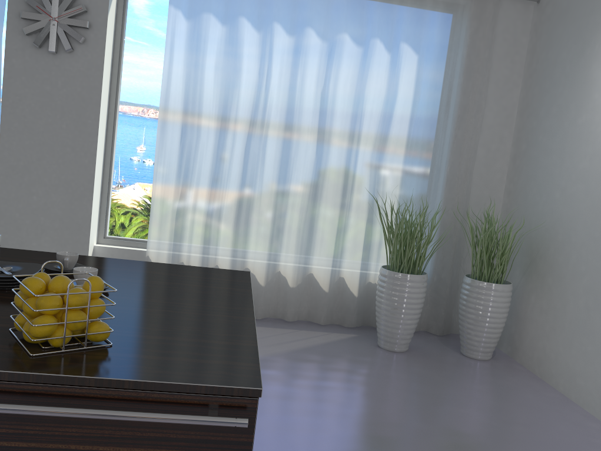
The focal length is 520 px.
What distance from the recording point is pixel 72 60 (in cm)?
414

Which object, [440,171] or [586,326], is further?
[440,171]

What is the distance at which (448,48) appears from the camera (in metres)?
4.53

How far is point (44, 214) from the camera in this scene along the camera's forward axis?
13.9 ft

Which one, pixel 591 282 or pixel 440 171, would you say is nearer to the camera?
pixel 591 282

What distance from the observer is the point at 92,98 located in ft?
13.7

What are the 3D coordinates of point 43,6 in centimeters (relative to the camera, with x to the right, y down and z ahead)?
(-200, -171, 407)

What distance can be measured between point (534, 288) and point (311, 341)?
1.85 meters

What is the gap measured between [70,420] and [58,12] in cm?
384

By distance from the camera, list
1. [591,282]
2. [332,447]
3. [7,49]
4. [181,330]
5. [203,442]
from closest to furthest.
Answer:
1. [203,442]
2. [181,330]
3. [332,447]
4. [591,282]
5. [7,49]

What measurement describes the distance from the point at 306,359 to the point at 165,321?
240 centimetres

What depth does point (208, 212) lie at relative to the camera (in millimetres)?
4446

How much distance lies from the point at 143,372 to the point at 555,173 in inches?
151

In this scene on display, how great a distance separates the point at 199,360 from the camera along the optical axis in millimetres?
1263

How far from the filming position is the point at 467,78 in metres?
4.62

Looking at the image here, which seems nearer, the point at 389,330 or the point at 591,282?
the point at 591,282

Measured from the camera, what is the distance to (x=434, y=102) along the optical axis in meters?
4.61

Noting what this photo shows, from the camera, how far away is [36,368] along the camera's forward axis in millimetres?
1107

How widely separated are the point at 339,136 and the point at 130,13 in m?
2.05

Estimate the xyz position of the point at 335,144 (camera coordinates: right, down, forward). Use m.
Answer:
(0.30, -0.71, 4.55)

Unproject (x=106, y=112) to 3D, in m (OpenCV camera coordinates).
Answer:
(-1.64, -0.95, 4.40)

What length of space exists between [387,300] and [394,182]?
3.62ft

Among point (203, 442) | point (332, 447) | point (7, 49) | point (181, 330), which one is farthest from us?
point (7, 49)
